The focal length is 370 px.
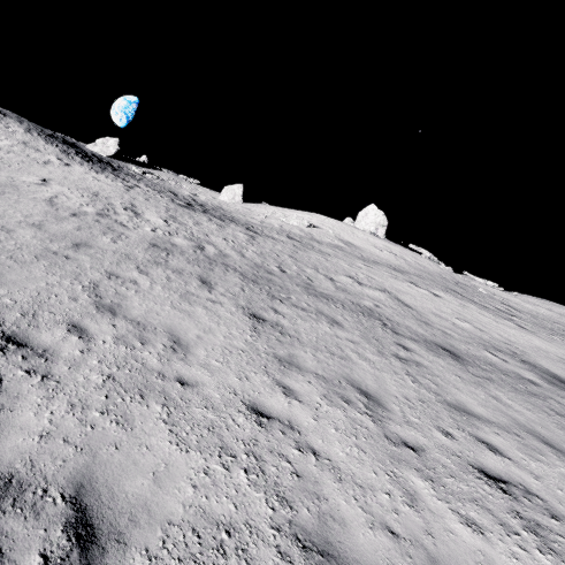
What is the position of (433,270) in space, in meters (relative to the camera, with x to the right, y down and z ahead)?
(12.46, -1.10, 32.04)

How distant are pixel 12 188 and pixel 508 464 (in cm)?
1865

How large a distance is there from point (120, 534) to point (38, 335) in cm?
383

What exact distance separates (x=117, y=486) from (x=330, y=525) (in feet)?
8.28

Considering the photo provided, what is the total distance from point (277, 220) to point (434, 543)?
30235 mm

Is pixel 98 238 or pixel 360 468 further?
pixel 98 238

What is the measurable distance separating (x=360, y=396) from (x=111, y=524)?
5431 millimetres

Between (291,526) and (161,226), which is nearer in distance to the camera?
(291,526)

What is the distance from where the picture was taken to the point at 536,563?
5355 mm

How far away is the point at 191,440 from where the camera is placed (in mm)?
5122

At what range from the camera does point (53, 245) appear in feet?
33.2

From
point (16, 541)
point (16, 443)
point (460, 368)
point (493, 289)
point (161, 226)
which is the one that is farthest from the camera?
point (493, 289)

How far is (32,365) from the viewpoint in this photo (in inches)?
209

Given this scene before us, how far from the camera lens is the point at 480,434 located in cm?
817

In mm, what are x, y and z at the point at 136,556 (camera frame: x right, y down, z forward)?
(-1360, 2502, 3505)

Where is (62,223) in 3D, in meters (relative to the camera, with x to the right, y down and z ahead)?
(-7.84, -2.09, 12.35)

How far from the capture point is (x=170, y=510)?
4069 millimetres

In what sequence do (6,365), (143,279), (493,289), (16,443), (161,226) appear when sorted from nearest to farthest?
(16,443) → (6,365) → (143,279) → (161,226) → (493,289)

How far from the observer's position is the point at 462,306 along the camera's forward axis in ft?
71.4

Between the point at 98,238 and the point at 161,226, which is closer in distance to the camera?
the point at 98,238

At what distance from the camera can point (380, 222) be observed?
3870 centimetres

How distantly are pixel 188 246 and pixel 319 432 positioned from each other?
34.5 ft

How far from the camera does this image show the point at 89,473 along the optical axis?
13.4ft
